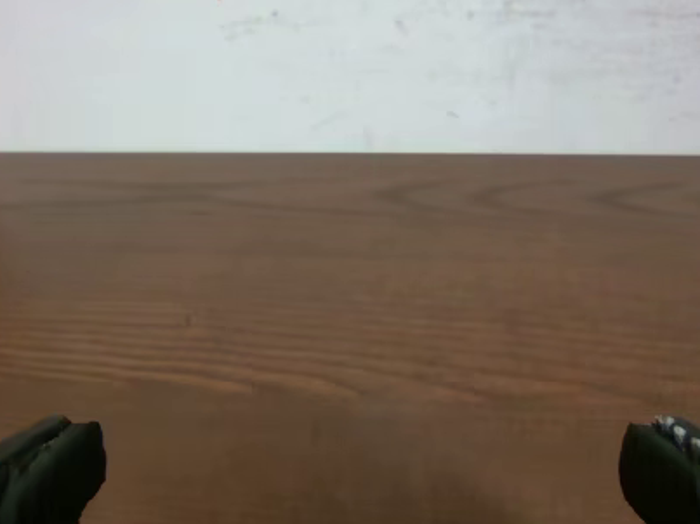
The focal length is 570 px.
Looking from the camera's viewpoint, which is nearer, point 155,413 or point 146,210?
point 155,413

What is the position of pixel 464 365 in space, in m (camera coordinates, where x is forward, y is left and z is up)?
(0.342, -0.070, -0.062)

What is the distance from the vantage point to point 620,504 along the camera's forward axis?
0.856ft

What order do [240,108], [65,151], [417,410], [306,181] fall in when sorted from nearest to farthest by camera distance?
[417,410] < [306,181] < [240,108] < [65,151]

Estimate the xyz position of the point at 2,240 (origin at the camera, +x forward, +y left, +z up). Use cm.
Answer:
(49.5, 30.1, 1.9)

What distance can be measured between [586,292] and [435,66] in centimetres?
28.3

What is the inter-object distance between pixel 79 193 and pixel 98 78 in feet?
0.44

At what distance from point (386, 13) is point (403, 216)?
0.20 metres

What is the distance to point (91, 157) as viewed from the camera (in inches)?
25.22

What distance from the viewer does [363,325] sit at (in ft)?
1.24

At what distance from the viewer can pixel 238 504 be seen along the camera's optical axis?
27.2 cm

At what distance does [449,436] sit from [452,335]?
0.263 feet

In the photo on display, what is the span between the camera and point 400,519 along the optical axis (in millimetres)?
261

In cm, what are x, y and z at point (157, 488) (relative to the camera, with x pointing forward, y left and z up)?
(28.2, 9.5, -11.2)

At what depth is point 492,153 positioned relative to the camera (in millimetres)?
598

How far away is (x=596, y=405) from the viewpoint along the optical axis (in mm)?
309

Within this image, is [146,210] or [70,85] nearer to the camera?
[146,210]

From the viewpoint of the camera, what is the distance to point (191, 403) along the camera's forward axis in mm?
326

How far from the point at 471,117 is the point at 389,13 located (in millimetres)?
133

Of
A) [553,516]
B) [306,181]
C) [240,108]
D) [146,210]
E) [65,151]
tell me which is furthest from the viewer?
[65,151]

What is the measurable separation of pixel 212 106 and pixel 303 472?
439mm

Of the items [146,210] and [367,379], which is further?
[146,210]

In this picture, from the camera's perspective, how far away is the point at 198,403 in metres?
0.33
